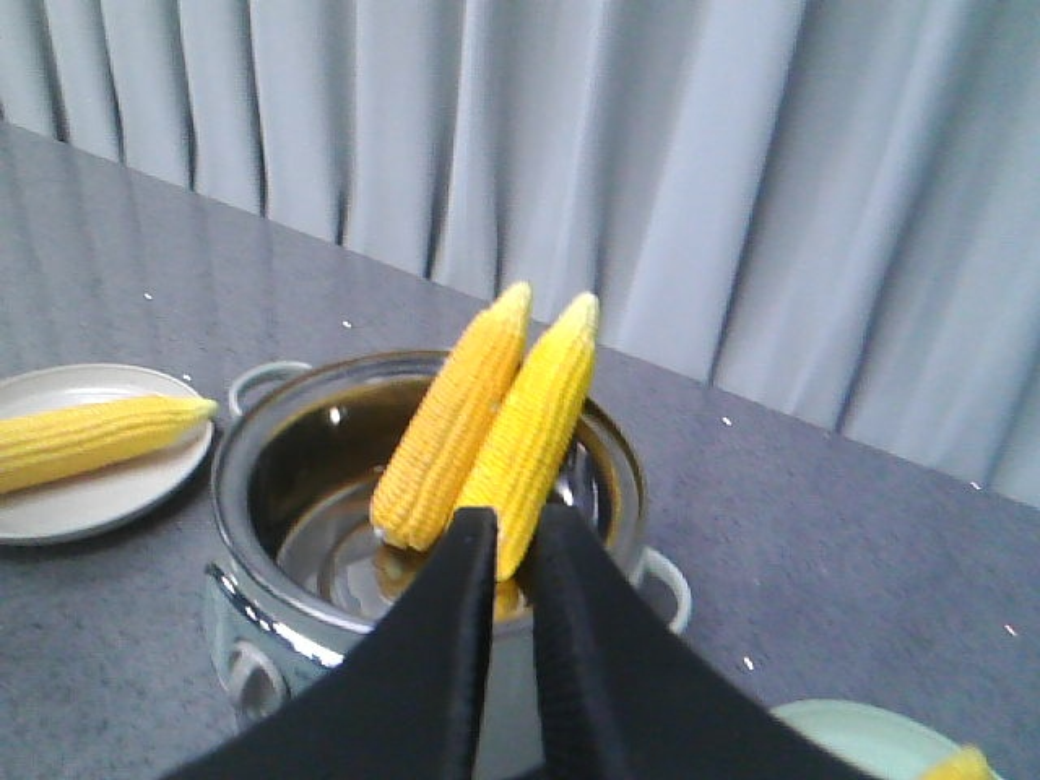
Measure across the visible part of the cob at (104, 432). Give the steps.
Real size ~ 4.5 cm
Endpoints: (97, 403), (112, 462)
Size in pixels = sqrt((112 - 97)**2 + (462 - 403)**2) = 61 px
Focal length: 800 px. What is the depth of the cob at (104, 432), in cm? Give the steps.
Distance = focal length * real size / size in pixels = 800 * 4.5 / 61 = 59.0 cm
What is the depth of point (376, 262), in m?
0.945
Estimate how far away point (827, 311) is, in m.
0.717
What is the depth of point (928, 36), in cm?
59.8
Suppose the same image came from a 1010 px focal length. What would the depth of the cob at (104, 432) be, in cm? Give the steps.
Distance = focal length * real size / size in pixels = 1010 * 4.5 / 61 = 74.5 cm
